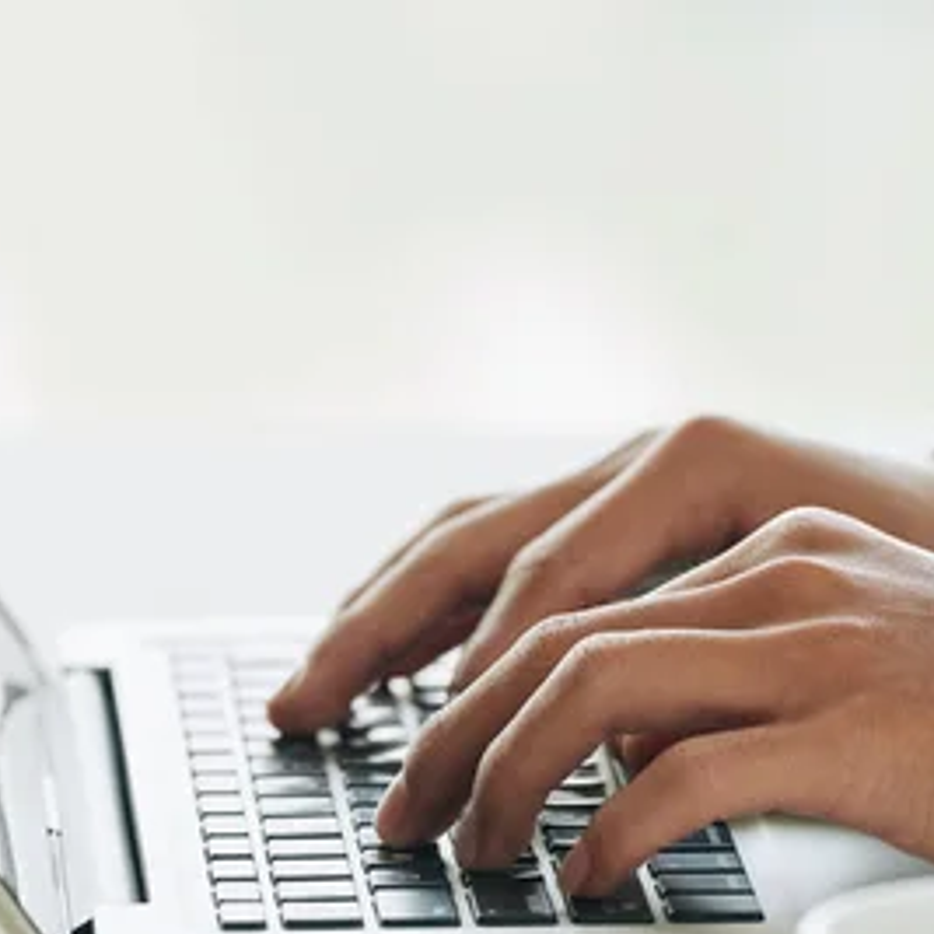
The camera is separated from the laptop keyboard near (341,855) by 117.3 cm.
